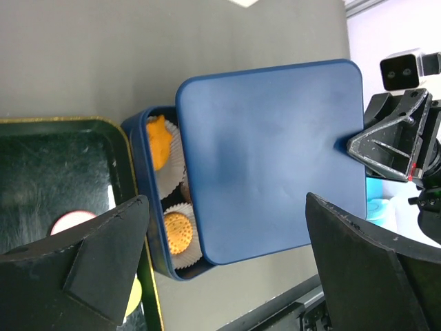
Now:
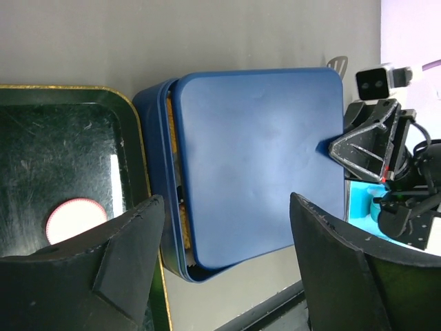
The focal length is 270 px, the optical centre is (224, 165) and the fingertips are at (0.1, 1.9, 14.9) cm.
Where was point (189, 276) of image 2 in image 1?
[175, 274]
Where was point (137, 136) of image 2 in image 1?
[127, 156]
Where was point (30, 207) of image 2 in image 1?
[37, 219]
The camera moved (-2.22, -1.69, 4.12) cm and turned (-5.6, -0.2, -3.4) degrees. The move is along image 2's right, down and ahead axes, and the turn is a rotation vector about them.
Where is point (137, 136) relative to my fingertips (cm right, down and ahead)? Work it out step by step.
Match in image 1: (127, 156)
Lens distortion: small
Corrected for the turn = (127, 156) rotated by (5.6, 0.2, 3.4) degrees = (129, 124)
Parallax in y = 124 − 136 = -12 px
Pixels from centre = 124 − 165 = -41 px
Depth = (focal length × move down − pixels from centre × move ahead) ÷ parallax = (270 × (-1.69) − (-41) × 4.12) ÷ (-12) = (-456.3 − (-168.92)) ÷ (-12) = -287.38 ÷ (-12) = 23.9 cm
Right of the camera = (x − centre x) × depth ÷ focal length = (137 − 224) × 23.9 ÷ 270 = -7.7 cm
Down from the camera = (y − centre y) × depth ÷ focal length = (136 − 165) × 23.9 ÷ 270 = -2.6 cm
Offset = (right, down, depth) − fingertips = (-7.7, -2.6, 23.9) − (0.1, 1.9, 14.9) = (-7.8, -4.5, 9.0) cm
Between the fingers? no
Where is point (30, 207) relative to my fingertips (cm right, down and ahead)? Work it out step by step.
Match in image 1: (37, 219)
Lens distortion: small
Corrected for the turn = (37, 219) rotated by (5.6, 0.2, 3.4) degrees = (39, 181)
Parallax in y = 181 − 207 = -26 px
Pixels from centre = 181 − 165 = 16 px
Depth = (focal length × move down − pixels from centre × move ahead) ÷ parallax = (270 × (-1.69) − 16 × 4.12) ÷ (-26) = (-456.3 − 65.92) ÷ (-26) = -522.22 ÷ (-26) = 20.1 cm
Right of the camera ≈ -14.6 cm
Down from the camera ≈ 3.2 cm
Offset = (right, down, depth) − fingertips = (-14.6, 3.2, 20.1) − (0.1, 1.9, 14.9) = (-14.7, 1.3, 5.2) cm
Between the fingers? no
